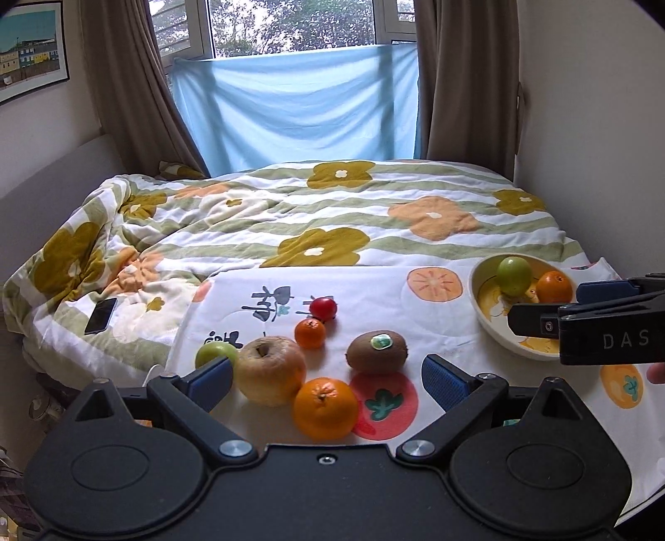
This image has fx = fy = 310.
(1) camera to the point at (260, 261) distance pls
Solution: It's about 82 cm away.
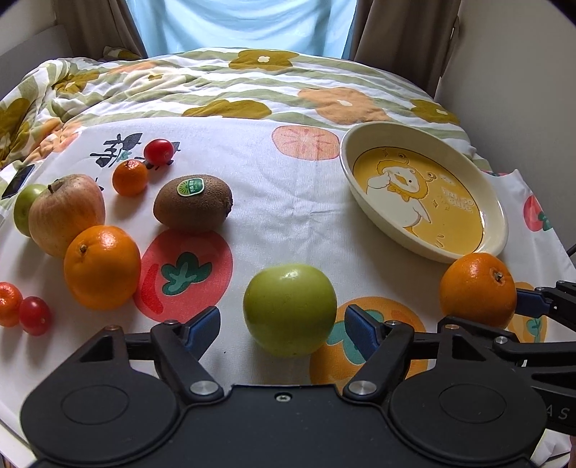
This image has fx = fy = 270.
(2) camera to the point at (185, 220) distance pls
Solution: It's about 19 cm away.
